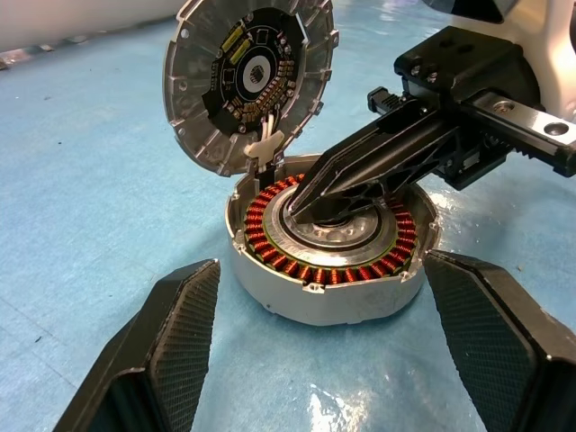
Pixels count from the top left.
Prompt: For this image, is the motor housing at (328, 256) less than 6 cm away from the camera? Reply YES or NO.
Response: NO.

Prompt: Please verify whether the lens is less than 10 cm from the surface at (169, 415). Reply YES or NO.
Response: YES.

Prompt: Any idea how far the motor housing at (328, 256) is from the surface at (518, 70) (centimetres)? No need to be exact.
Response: 10

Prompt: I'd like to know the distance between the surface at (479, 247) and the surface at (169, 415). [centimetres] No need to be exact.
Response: 17

